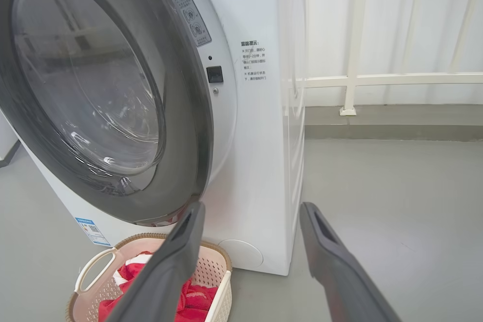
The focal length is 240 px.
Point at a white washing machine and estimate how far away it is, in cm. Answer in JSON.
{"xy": [118, 125], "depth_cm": 48.7}
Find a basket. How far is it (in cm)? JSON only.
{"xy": [213, 272], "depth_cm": 54.6}
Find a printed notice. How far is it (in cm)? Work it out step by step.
Pixel: (252, 50)
Opposite edges: (242, 62), (266, 59)
Size in the image = √((266 − 242)² + (62 − 59)²) = 24 px
Actual size ≈ 3.2 cm
Depth = focal length × actual size ÷ size in the image = 240 × 3.2 ÷ 24 = 32.0 cm
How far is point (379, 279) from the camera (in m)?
0.569
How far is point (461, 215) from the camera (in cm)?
69.5
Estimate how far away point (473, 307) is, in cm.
48.7
